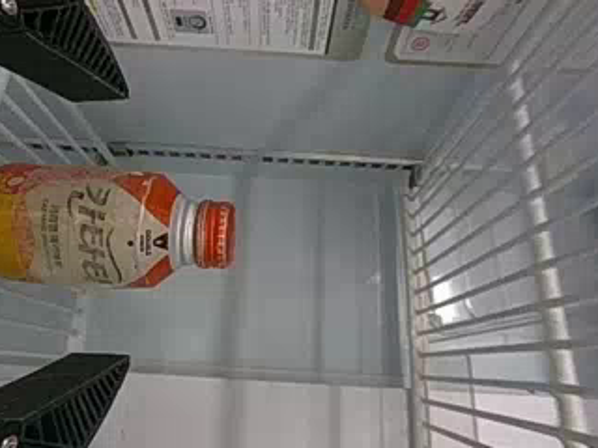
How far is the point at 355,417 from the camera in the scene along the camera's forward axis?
0.320 m

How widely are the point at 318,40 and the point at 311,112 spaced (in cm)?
7.3

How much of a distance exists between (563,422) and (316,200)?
0.879 feet

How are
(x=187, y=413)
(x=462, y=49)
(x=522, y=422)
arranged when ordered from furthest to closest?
(x=187, y=413) > (x=462, y=49) > (x=522, y=422)

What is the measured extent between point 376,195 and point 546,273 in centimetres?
22.6

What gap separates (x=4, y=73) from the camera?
21.1cm

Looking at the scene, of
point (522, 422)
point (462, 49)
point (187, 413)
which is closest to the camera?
point (522, 422)

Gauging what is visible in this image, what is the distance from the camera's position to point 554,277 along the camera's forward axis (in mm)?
186

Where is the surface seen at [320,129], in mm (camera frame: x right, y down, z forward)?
(17, -76, 326)

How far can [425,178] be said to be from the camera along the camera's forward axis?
0.350 m

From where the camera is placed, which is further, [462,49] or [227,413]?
[227,413]

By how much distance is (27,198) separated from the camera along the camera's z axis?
196 mm

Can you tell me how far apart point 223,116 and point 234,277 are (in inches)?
5.69

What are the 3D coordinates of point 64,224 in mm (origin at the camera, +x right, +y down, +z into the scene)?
(-115, 0, 193)

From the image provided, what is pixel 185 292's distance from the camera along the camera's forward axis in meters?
0.363

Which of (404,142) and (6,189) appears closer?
(6,189)

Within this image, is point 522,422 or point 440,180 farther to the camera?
point 440,180

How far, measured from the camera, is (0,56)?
0.403ft

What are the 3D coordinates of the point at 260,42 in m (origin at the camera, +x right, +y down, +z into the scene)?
(-0.023, -0.109, 0.241)

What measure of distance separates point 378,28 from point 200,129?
166 mm

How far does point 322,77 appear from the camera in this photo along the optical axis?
0.269 metres

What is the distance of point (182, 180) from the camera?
15.60 inches

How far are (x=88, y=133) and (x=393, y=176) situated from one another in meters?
0.269
